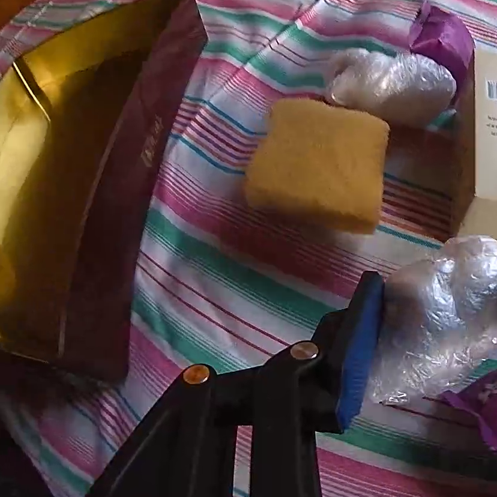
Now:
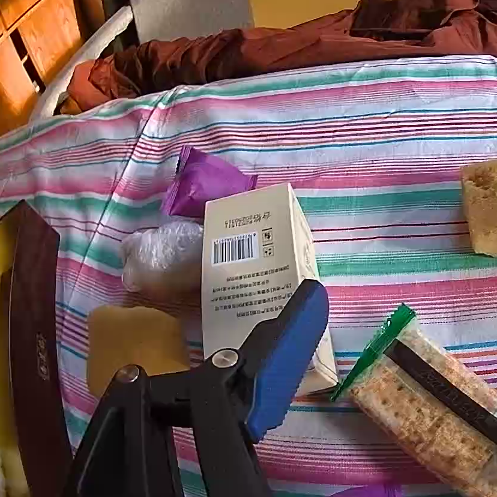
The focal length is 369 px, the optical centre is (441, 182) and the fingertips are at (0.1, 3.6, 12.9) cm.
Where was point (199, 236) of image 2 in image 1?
[444, 76]
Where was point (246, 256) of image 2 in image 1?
out of view
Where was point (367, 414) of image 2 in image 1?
out of view
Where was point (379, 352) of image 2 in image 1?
out of view
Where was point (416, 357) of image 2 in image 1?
out of view
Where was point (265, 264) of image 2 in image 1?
out of view
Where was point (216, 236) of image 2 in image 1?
[490, 78]
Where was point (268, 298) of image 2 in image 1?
out of view
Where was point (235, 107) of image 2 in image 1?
out of view
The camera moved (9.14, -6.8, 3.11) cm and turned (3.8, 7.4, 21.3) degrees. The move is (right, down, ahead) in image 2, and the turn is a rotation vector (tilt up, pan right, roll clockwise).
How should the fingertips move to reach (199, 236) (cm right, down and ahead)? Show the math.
In image 1: (444, 76)
Lens distortion: too large to triangulate
Depth by eye ≈ 17.2 cm
Right of the camera ≈ -13.5 cm
Down from the camera ≈ 3.0 cm
Offset = (right, down, depth) − fingertips = (-13.5, 3.0, 17.2) − (0.1, 3.6, 12.9) = (-13.6, -0.6, 4.3) cm
Between the fingers? no
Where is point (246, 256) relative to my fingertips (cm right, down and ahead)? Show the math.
In image 1: out of view, so can't triangulate
Depth by eye ≈ 15.0 cm
Right of the camera ≈ -9.0 cm
Down from the camera ≈ 3.4 cm
Offset = (right, down, depth) − fingertips = (-9.0, 3.4, 15.0) − (0.1, 3.6, 12.9) = (-9.1, -0.2, 2.1) cm
Between the fingers? no
